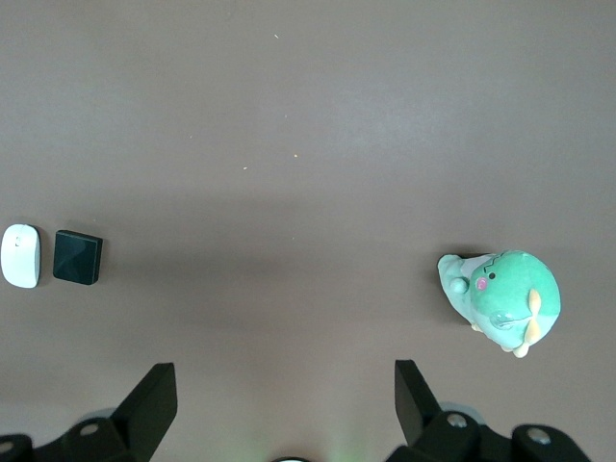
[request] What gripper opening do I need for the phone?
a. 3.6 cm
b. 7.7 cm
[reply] b
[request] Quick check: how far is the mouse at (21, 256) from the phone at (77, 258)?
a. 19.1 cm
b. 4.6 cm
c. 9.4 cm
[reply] c
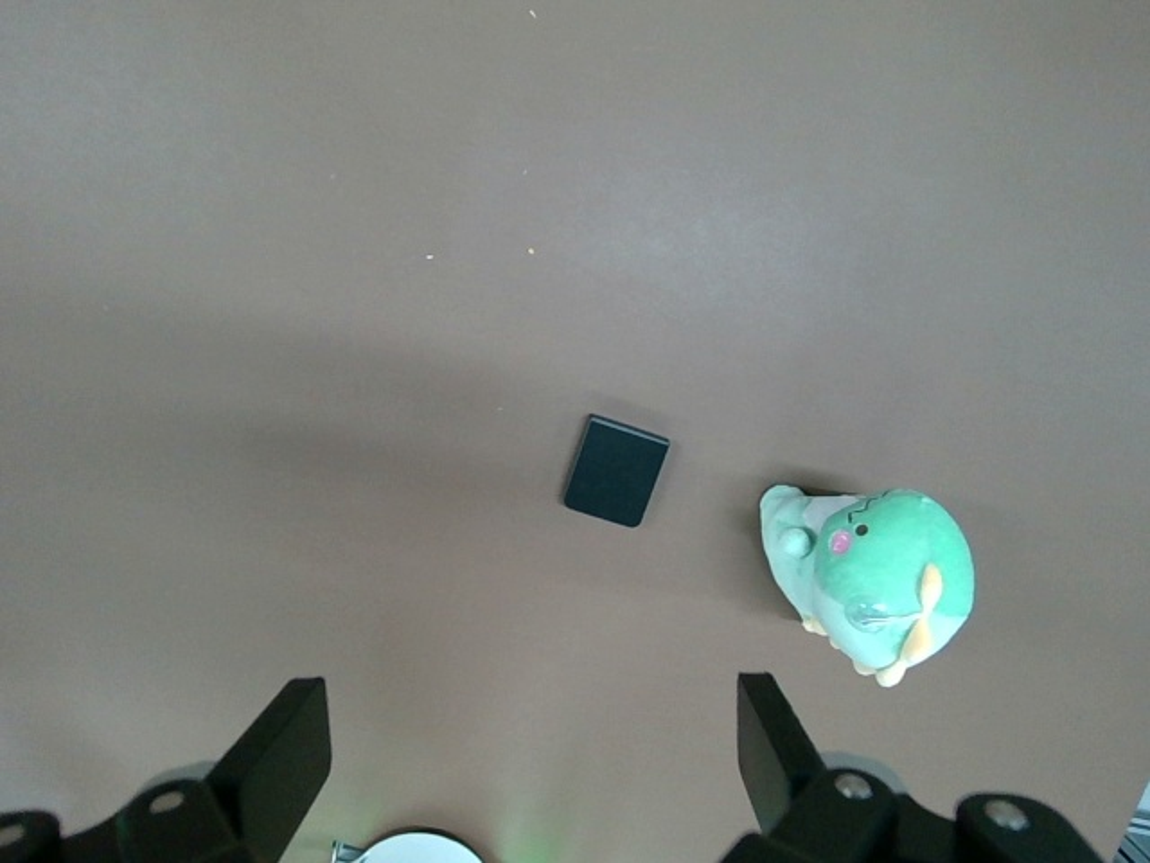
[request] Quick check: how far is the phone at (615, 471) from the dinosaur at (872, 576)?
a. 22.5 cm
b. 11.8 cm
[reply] a
